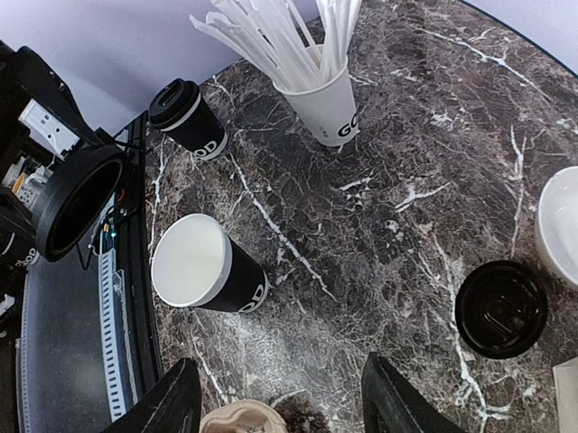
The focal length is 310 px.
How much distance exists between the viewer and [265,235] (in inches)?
14.81

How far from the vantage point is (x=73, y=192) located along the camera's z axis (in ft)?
0.45

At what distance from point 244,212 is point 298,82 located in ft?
0.61

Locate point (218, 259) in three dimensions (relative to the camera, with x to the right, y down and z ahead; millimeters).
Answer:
(-52, 35, 253)

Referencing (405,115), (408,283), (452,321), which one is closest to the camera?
(452,321)

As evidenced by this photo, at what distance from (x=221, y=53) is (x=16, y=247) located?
2.260 feet

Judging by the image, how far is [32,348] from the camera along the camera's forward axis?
494 millimetres

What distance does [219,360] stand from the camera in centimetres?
32.7

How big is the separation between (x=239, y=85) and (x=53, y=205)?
488 mm

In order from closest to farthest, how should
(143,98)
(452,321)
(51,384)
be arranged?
(452,321), (51,384), (143,98)

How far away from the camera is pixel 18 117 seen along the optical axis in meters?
0.17

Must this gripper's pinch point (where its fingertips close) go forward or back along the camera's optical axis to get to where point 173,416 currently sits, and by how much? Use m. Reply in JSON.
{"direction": "back", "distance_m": 0.023}

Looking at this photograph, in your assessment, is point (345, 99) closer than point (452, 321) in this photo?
No

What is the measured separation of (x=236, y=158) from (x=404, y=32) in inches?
14.38

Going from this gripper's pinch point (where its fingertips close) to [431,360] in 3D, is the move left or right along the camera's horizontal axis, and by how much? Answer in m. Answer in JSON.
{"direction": "right", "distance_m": 0.138}

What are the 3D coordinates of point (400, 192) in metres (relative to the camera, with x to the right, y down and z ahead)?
(0.134, -0.027, 0.327)

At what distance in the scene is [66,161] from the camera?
14.7 centimetres

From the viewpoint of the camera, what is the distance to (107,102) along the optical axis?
2.072 ft

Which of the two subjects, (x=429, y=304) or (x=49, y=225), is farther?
(x=429, y=304)

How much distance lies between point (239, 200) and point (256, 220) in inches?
1.81

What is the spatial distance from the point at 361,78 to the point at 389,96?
6.6cm

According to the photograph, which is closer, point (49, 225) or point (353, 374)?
point (49, 225)

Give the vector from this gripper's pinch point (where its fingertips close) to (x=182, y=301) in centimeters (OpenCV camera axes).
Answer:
(-8.4, 2.0, 15.6)

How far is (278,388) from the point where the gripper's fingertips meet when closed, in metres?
0.23

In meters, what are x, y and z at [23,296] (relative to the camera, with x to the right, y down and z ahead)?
(-0.669, 0.207, 0.596)

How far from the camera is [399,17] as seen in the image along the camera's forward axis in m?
0.46

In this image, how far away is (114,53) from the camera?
544 millimetres
